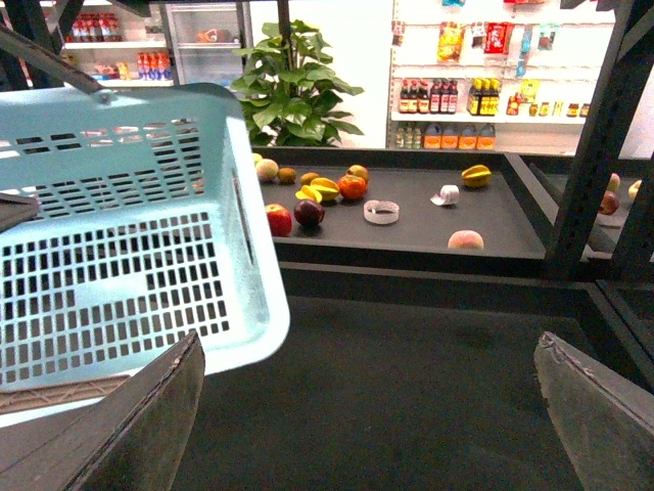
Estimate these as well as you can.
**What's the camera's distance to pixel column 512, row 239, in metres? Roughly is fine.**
I'd say 1.04 metres.

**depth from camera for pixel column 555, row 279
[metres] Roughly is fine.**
I'd estimate 0.78 metres.

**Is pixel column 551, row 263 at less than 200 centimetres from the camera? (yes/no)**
Yes.

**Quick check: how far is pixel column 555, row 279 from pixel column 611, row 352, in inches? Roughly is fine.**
Around 7 inches, point to point.

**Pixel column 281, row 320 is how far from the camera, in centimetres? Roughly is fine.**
Roughly 32 centimetres from the viewpoint.

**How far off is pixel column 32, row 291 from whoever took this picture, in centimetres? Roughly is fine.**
Somewhere near 47 centimetres.

